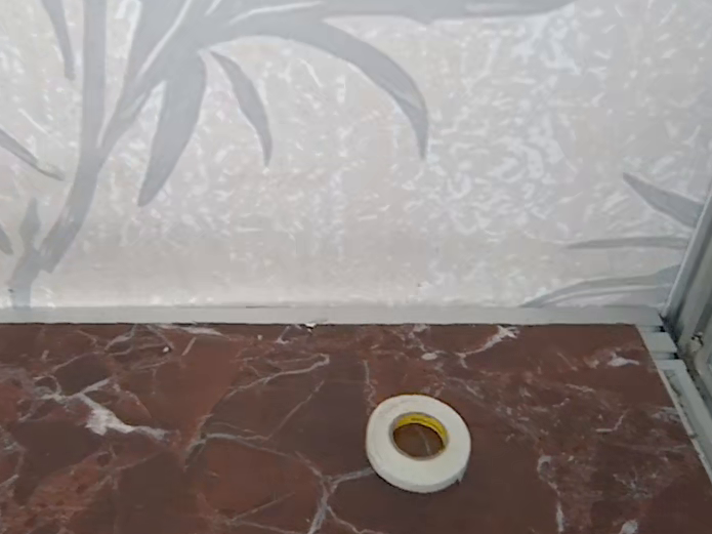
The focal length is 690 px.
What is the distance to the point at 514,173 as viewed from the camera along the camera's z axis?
1.900 feet

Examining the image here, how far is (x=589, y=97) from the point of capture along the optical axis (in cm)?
54.3

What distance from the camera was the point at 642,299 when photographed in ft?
2.150

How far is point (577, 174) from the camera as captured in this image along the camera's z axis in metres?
0.582

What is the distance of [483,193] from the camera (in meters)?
0.588

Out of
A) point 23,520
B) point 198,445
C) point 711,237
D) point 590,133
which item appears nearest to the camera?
point 23,520

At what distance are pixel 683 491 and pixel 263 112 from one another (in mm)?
388

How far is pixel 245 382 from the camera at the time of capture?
55.1cm

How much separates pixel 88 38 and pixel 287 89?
152mm

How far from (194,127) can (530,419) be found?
332mm

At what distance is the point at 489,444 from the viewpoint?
20.45 inches

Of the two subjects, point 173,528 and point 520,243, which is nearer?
point 173,528

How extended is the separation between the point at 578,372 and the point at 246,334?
27.0 centimetres

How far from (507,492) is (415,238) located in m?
0.213

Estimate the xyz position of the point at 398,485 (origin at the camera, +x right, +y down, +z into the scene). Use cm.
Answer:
(2.5, 14.1, 48.7)

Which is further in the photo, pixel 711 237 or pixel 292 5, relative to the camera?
pixel 711 237

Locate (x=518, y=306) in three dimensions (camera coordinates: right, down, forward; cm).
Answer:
(14.3, 3.4, 65.5)

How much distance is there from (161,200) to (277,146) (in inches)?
4.39

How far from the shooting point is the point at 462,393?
0.552 m

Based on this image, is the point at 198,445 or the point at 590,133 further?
the point at 590,133

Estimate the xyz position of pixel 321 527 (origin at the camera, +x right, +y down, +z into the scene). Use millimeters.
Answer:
(-26, 162, 464)

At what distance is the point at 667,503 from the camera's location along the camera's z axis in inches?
19.38

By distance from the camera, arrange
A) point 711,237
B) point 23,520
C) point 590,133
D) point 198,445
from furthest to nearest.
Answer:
point 711,237 > point 590,133 > point 198,445 > point 23,520
